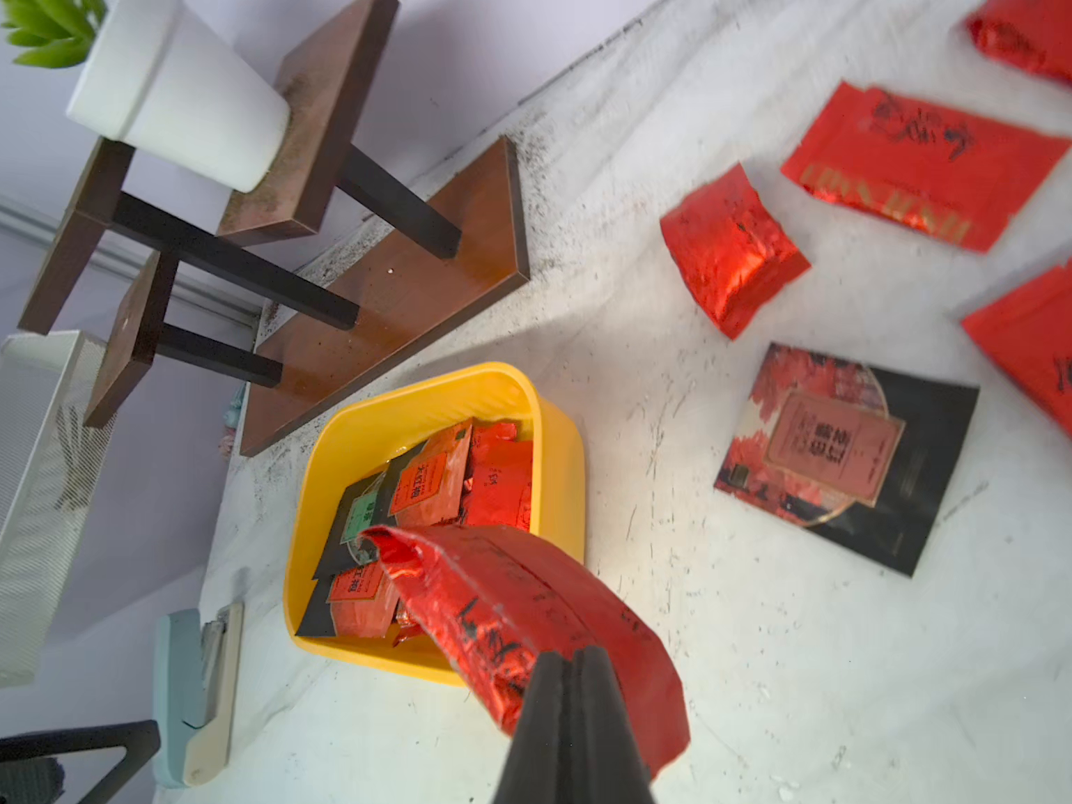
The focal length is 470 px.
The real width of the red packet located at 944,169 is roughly 56 mm.
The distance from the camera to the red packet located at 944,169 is 220 mm.
